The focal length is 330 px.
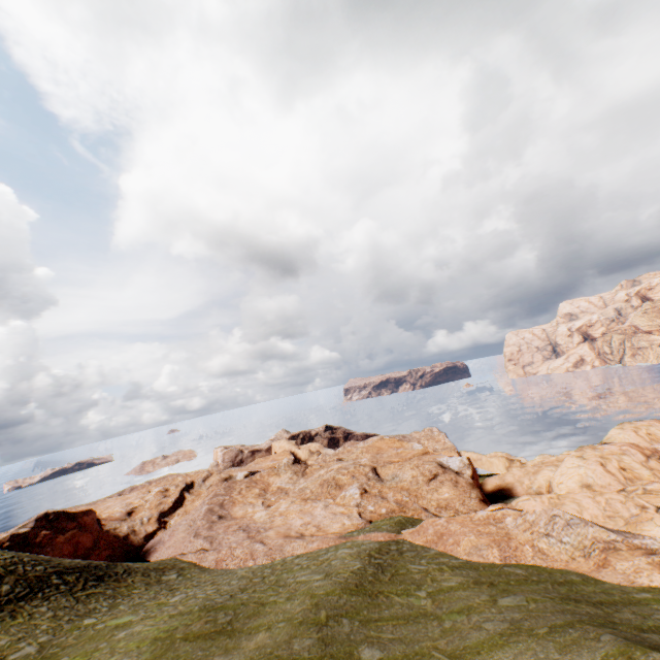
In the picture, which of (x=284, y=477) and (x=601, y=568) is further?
(x=284, y=477)

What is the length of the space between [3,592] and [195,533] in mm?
20222

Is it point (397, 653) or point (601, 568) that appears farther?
point (601, 568)

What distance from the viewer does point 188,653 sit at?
13.7 metres

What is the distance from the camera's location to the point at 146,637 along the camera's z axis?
15750 mm

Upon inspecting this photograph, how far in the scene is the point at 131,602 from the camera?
21.8 metres

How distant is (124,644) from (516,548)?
2198cm

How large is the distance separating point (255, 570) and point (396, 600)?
14.4m

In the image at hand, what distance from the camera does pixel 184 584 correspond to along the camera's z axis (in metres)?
25.2

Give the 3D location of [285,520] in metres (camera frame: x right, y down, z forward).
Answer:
(-4.97, 21.10, 36.59)

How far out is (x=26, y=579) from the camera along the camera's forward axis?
22.0 meters

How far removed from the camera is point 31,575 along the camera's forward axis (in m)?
22.4

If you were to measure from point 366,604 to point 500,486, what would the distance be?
126ft

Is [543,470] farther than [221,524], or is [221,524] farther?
[543,470]

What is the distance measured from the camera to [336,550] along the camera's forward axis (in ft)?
84.9

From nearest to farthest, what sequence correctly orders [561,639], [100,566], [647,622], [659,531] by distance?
[561,639] → [647,622] → [659,531] → [100,566]

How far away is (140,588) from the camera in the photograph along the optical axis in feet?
81.8

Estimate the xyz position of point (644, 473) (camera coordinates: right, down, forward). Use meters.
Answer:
(27.94, 12.80, 29.36)

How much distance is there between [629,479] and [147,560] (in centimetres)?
5194

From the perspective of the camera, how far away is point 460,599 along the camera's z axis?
15.1m

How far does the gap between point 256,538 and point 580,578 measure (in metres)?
26.0

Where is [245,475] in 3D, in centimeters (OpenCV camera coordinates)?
(-1494, 2594, 5866)

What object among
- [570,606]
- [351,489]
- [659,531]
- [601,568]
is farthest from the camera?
[351,489]
